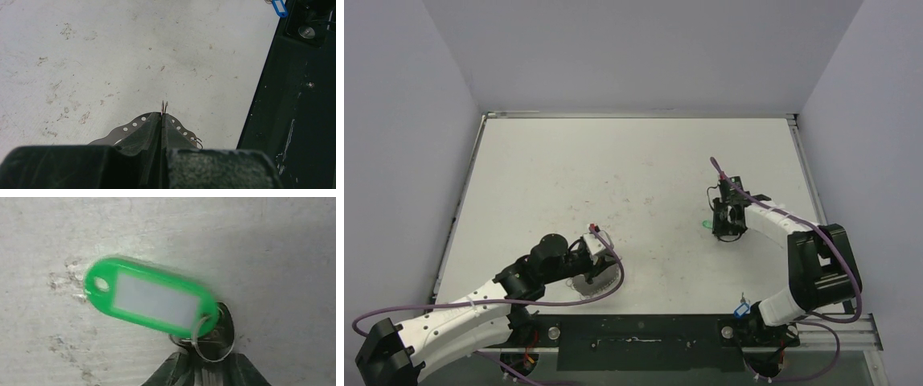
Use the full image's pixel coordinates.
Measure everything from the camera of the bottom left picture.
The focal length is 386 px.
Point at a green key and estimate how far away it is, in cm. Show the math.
Position in the image: (153, 299)
Endpoints: (86, 276), (218, 318)
Apparent size = √((218 − 86)² + (318 − 276)²) = 139 px
Real size ≈ 4.9 cm
Distance = focal length × real size ÷ apparent size = 386 × 4.9 ÷ 139 = 13.6 cm
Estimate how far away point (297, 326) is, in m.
0.143
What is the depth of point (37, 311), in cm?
14.5
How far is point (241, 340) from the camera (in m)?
0.146
